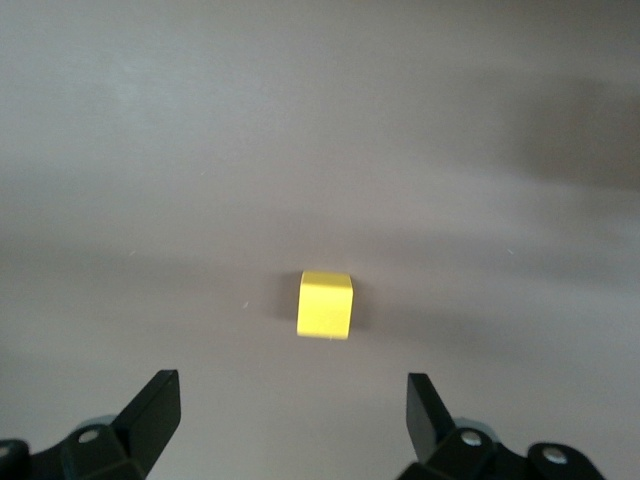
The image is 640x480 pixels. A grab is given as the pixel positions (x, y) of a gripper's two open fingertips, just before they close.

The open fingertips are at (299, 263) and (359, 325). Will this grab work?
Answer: Yes

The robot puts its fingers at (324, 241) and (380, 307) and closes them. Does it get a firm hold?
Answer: No

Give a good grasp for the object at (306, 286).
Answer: [[290, 296], [359, 302]]

